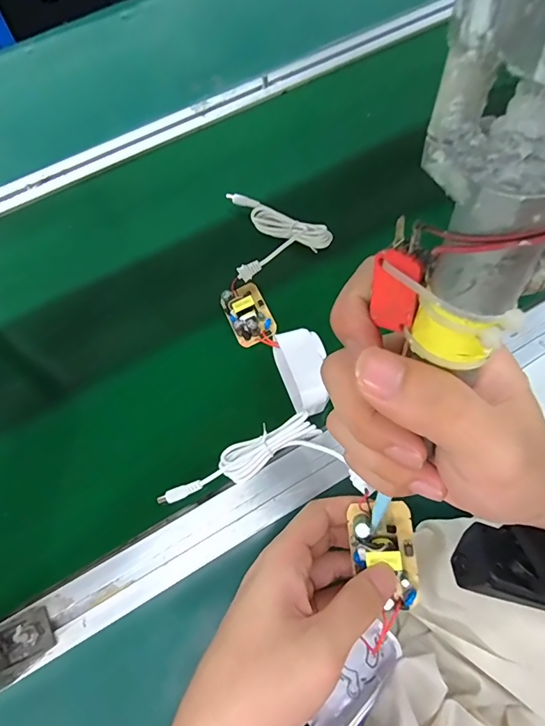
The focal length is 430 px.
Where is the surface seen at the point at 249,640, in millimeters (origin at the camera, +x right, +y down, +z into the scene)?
(-11, 133, 205)

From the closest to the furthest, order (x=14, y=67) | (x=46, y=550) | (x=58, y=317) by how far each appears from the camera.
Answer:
1. (x=46, y=550)
2. (x=58, y=317)
3. (x=14, y=67)

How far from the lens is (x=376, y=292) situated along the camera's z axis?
0.489ft

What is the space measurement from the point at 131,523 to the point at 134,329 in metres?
0.218

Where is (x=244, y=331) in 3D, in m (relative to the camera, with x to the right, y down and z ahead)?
(-0.025, -0.028, 0.391)

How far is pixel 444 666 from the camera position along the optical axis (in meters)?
0.262

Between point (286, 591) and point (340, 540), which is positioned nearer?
point (286, 591)

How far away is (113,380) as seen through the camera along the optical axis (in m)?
0.492

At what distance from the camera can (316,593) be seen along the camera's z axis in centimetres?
26.3

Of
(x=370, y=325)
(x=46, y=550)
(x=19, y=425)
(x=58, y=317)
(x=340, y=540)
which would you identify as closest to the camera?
(x=370, y=325)

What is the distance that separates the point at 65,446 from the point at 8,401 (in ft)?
0.229

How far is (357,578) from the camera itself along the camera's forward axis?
0.233m

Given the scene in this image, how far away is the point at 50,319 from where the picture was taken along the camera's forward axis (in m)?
0.472

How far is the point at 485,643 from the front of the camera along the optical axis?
0.259 meters

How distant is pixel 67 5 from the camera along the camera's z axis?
192.4 centimetres

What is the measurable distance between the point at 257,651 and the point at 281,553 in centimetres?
4.6

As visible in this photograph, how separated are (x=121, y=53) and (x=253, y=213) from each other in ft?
1.411

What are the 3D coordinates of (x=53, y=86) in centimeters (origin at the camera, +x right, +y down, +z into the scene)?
(-33.6, -42.4, 65.9)

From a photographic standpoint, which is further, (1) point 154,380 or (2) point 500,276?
(1) point 154,380

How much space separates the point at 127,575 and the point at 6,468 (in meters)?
0.162

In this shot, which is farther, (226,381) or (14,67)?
(14,67)

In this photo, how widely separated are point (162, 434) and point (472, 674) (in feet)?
1.186

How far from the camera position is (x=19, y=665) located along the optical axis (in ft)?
0.969
